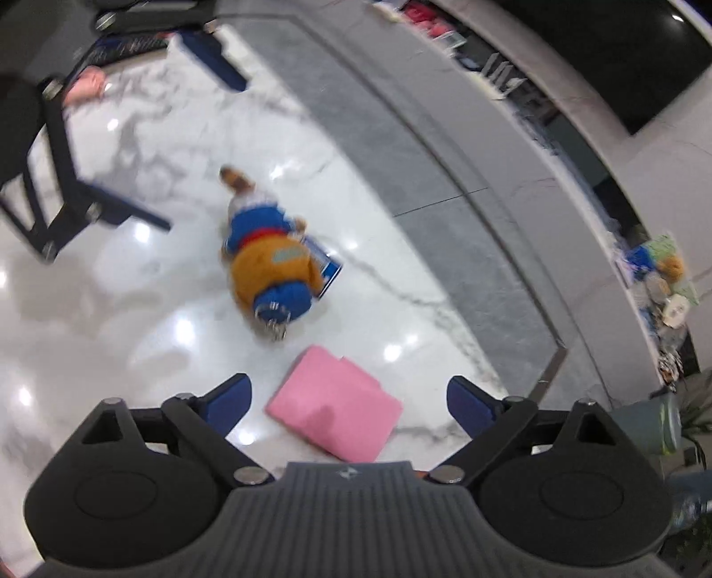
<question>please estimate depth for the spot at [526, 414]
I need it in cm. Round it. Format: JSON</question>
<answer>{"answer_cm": 8}</answer>
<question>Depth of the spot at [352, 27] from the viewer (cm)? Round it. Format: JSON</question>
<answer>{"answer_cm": 146}</answer>
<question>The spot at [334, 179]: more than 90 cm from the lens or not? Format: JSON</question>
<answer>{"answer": false}</answer>
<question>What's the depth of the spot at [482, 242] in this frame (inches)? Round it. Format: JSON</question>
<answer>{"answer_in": 45}</answer>
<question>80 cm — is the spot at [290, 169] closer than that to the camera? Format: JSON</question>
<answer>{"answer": true}</answer>
